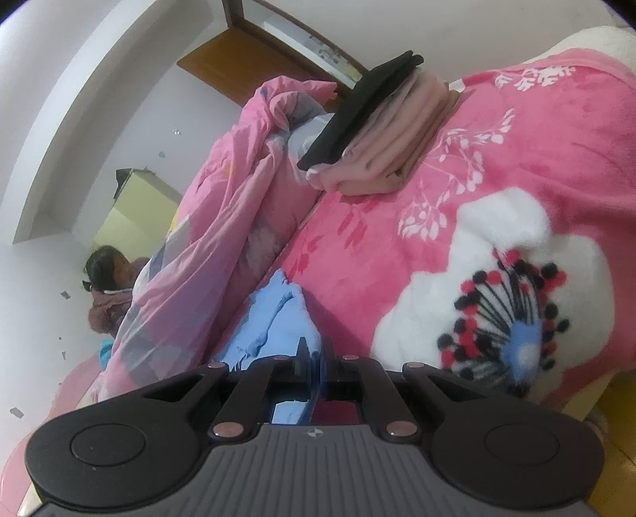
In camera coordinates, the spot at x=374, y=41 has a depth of 131.3 centimeters.
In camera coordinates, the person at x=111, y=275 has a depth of 103.3 centimeters.
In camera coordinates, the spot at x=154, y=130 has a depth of 226.4 centimeters.
